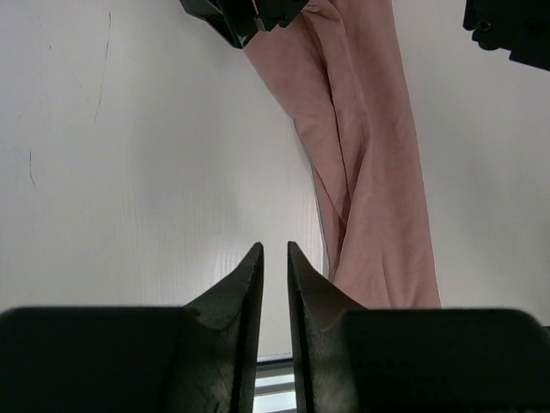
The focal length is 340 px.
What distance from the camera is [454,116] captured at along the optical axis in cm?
36.6

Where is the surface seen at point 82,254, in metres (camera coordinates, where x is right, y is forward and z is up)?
(-0.168, 0.290, -0.038)

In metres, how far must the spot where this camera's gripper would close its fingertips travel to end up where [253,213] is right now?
0.174

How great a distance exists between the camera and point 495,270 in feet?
1.281

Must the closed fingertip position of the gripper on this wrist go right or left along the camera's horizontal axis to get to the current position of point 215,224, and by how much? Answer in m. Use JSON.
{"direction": "left", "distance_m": 0.055}

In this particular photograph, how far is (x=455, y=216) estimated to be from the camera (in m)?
0.374

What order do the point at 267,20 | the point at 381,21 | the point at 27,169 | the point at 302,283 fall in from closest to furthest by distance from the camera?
the point at 302,283 < the point at 267,20 < the point at 27,169 < the point at 381,21

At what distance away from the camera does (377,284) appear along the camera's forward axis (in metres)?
0.343

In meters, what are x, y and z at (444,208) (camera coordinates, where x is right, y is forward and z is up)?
(0.187, 0.370, 0.002)

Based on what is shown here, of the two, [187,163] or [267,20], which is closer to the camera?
[267,20]

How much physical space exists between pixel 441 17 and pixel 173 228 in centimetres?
35.4

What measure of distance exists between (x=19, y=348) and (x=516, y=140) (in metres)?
0.475

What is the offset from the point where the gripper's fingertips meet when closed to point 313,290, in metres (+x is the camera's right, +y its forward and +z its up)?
(0.012, -0.057, -0.004)

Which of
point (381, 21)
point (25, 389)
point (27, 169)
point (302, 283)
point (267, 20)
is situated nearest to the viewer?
point (25, 389)

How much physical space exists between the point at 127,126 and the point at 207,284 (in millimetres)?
159

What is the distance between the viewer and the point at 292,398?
332 millimetres

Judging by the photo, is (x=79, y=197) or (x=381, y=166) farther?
(x=381, y=166)

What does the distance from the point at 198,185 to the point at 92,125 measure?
0.338 feet

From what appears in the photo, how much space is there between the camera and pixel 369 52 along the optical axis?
1.096 feet

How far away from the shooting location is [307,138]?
0.326 metres

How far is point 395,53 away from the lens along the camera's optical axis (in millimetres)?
343

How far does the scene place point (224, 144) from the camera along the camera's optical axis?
1.027ft

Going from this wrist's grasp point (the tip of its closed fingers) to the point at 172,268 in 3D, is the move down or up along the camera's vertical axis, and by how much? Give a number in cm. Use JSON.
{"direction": "down", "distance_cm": 3.5}

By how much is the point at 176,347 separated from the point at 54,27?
0.340m

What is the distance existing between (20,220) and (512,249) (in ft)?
1.671

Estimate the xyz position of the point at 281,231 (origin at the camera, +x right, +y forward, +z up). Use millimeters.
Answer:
(5, 328, -21)

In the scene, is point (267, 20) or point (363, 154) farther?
point (363, 154)
